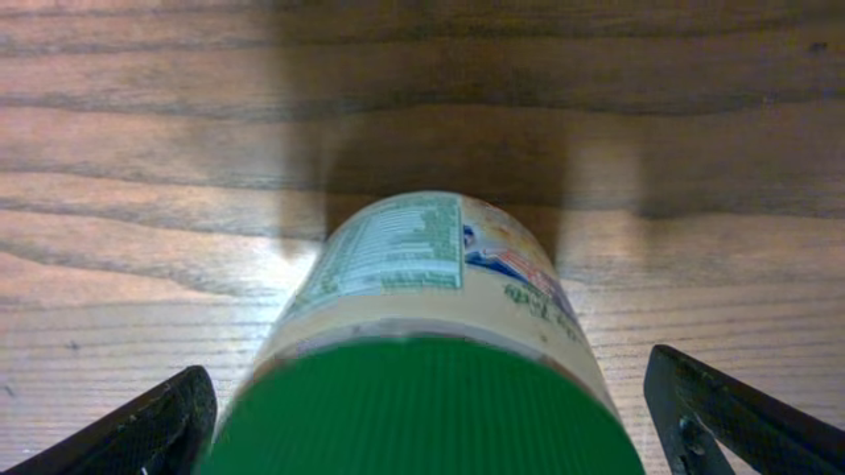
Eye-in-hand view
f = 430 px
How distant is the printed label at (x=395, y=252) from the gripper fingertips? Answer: approximately 38 mm
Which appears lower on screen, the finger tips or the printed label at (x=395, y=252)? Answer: the finger tips
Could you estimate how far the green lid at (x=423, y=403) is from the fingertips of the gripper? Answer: approximately 49 mm
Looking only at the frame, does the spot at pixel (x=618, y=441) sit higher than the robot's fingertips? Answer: no
